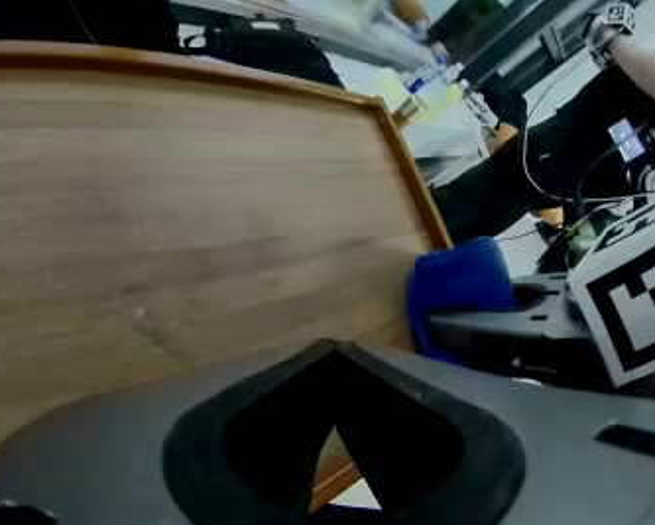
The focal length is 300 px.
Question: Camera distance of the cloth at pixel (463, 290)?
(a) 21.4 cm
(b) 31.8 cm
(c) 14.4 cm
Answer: a

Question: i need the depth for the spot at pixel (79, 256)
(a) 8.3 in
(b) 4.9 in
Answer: b

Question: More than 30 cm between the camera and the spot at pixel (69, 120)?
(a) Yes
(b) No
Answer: b

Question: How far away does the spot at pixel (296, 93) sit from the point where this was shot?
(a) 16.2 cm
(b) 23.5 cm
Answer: b

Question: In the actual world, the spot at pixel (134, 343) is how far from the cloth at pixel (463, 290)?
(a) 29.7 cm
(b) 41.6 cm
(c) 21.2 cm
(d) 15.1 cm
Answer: c

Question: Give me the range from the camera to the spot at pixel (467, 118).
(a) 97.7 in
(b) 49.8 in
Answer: b

